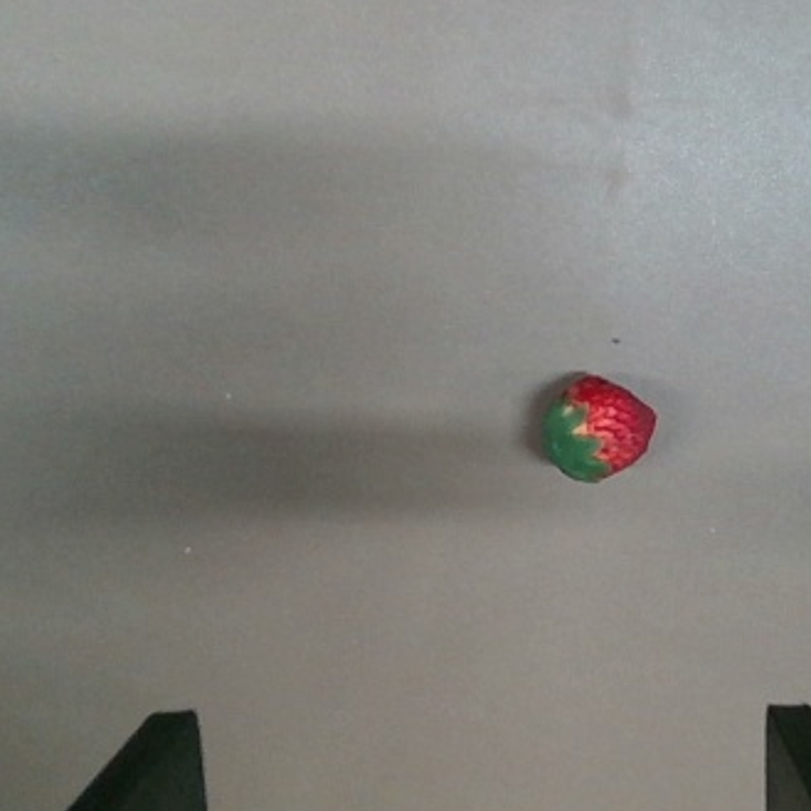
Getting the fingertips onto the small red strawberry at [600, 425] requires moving 2.8 centimetres to the right, 2.9 centimetres up and 13.1 centimetres forward.
